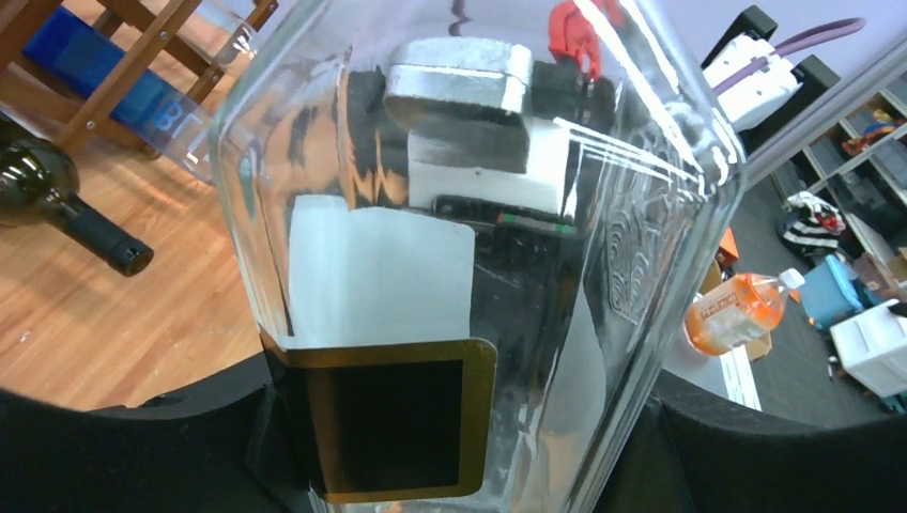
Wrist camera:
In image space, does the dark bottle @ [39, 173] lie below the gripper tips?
No.
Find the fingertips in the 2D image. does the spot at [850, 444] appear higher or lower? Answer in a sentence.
The spot at [850, 444] is lower in the 2D image.
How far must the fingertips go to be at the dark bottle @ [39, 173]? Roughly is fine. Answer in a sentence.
From the end effector fingertips to the dark bottle @ [39, 173] it is 15 inches.
